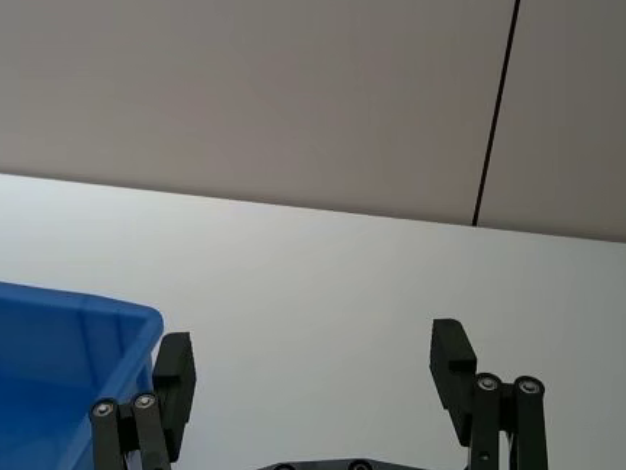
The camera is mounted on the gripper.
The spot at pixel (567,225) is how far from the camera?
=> 56.2 centimeters
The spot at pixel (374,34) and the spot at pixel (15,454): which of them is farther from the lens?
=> The spot at pixel (374,34)
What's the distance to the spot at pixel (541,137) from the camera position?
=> 51.8 centimeters
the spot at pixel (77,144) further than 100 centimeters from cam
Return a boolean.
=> False
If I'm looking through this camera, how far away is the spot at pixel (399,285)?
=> 48.6 centimeters
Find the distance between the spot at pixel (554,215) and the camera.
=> 55.9 centimeters
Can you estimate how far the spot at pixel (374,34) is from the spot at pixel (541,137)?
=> 17.8 centimeters
